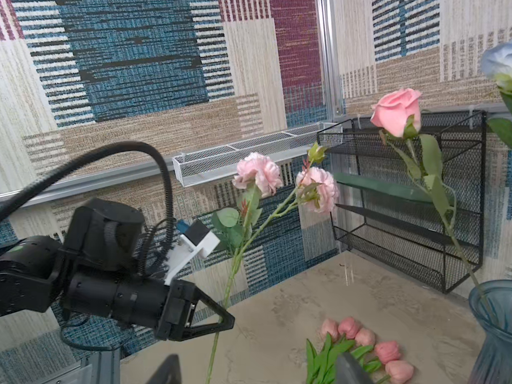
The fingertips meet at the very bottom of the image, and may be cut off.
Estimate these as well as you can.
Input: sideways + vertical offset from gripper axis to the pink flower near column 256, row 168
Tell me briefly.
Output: Shift 0.7 centimeters to the left and 4.0 centimeters down.
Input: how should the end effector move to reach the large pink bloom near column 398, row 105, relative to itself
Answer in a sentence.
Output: Move 16.8 centimeters to the right, 4.4 centimeters up and 30.3 centimeters forward.
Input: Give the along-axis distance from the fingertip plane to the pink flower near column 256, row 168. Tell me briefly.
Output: 33.1 centimeters.
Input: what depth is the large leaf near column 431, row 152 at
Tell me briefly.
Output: About 34.0 centimeters.
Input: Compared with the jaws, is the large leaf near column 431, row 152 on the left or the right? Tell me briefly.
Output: That's right.
